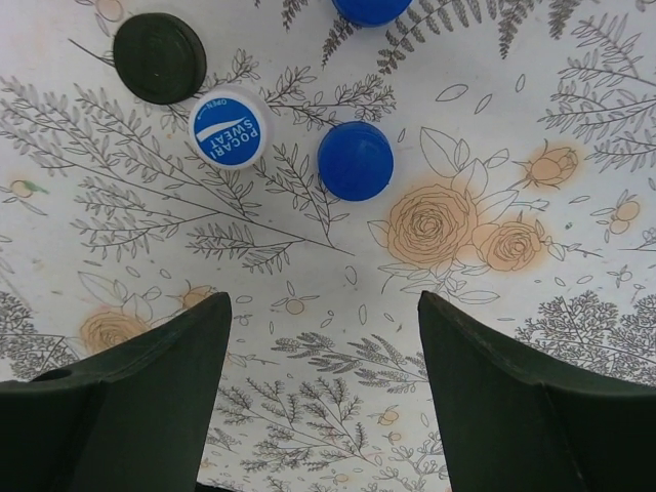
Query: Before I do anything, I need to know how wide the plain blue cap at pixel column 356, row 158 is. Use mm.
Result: 29
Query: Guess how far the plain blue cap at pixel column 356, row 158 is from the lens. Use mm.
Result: 154
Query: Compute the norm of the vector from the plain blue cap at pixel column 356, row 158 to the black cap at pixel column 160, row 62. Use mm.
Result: 77
